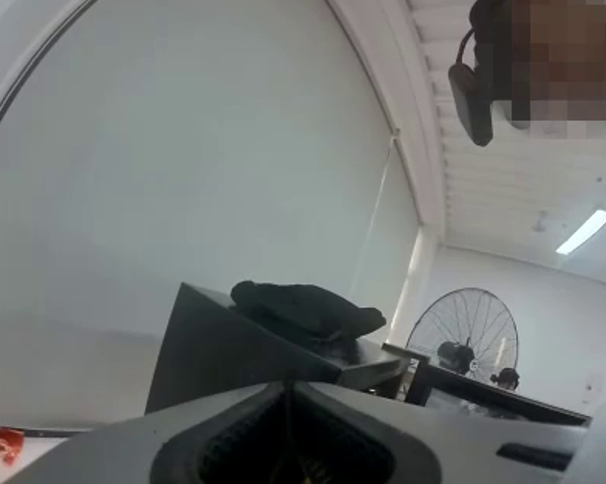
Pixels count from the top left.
For the log: distance between the point at (450, 170) and the point at (472, 251)?
(A) 71.1 inches
(B) 287.3 inches
(C) 142.9 inches
(A) 71.1 inches
For the log: distance between the point at (105, 141) and the point at (96, 263)?
(A) 105.8 inches
(B) 49.7 inches
(C) 10.9 inches
(D) 23.3 inches
(C) 10.9 inches
For the log: distance between the point at (155, 320) and the point at (258, 116)?
(A) 28.1 inches
(B) 39.7 inches
(A) 28.1 inches
Depth estimate for the point at (472, 251), please.
(A) 33.1 inches
(B) 52.4 inches
(C) 131.6 inches
(D) 83.0 inches
(C) 131.6 inches
Looking at this photo, what's the depth of the point at (450, 170)?
(A) 182.6 inches
(B) 89.6 inches
(B) 89.6 inches
the point at (155, 320) vs the point at (258, 116), which is further away
(A) the point at (258, 116)
(B) the point at (155, 320)
(A) the point at (258, 116)
What is the distance between the camera and the point at (96, 263)?
(A) 16.6 inches
(B) 8.5 inches
(A) 16.6 inches
